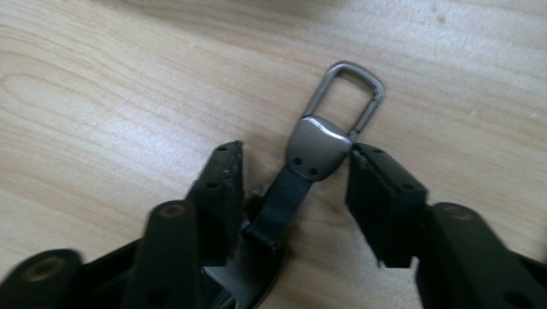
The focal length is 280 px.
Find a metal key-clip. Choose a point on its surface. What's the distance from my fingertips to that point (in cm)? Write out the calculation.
Where the fingertips would meet: pixel (295, 170), depth: about 11.2 cm
Metal key-clip: pixel (320, 143), depth: about 8.7 cm
Forward = object depth - fingertip depth = 8.7 - 11.2 = -2.5 cm
Right of the fingertips: about 0.6 cm
Down from the fingertips: about -1.0 cm
Straight-line distance = sqrt(forward^2 + right^2 + down^2) = sqrt((-2.5)^2 + 0.6^2 + (-1.0)^2) = 2.8 cm
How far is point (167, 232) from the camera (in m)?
0.060
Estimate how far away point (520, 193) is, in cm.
10.3
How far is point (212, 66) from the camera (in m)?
0.104
